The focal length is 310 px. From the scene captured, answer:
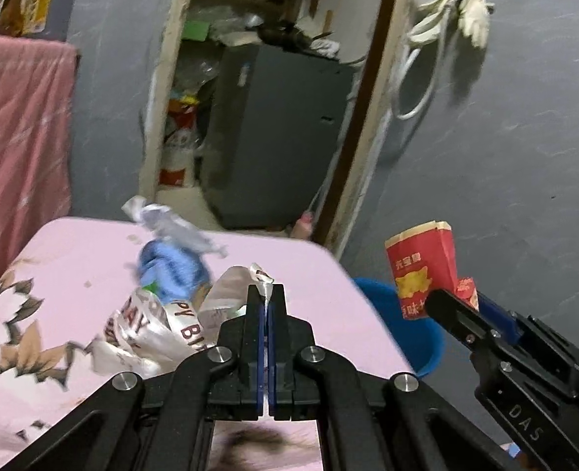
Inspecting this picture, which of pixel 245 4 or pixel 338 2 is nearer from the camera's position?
pixel 338 2

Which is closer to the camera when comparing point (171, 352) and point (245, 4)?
point (171, 352)

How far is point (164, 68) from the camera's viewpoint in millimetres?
636

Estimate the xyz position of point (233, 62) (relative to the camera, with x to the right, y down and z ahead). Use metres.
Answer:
(-0.247, -0.802, 1.224)

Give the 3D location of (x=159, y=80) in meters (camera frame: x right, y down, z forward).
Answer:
(-0.326, -0.392, 0.647)

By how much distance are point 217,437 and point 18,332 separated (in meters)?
0.199

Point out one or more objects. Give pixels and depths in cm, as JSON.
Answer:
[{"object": "blue crumpled wrapper", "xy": [173, 268], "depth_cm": 26.9}, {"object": "white shiny wrapper", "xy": [146, 328], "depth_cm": 14.5}, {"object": "pink table", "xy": [62, 268], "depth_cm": 27.3}]

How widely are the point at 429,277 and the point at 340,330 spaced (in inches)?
7.45

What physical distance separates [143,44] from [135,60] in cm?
4.5

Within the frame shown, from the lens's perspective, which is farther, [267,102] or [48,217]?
[267,102]

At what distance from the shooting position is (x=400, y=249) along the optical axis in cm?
18.1

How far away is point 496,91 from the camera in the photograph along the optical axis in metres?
0.659

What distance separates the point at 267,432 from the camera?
199mm

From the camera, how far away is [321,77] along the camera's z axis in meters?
1.189

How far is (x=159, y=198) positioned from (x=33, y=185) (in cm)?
118.7

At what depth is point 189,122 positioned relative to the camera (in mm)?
1573

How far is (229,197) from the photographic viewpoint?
51.93 inches

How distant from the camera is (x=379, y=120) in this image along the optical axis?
96.8 centimetres
